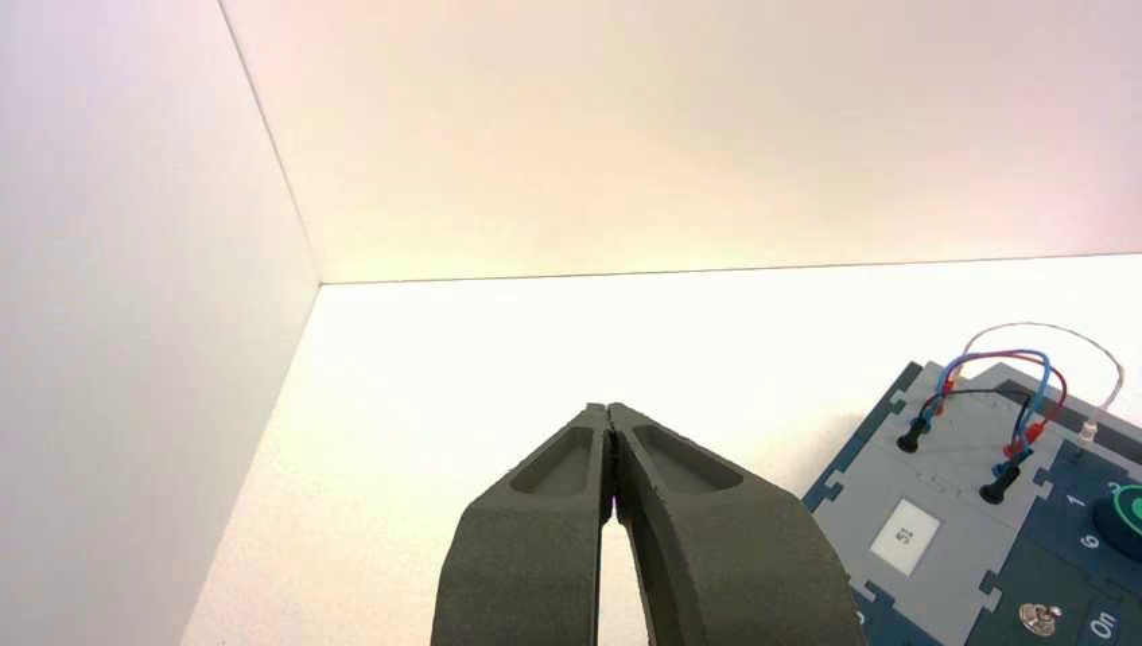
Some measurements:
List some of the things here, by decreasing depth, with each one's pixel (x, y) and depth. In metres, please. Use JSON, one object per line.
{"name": "gray electronic task board", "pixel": [927, 560], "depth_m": 0.357}
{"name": "green round knob", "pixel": [1118, 518], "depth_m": 0.354}

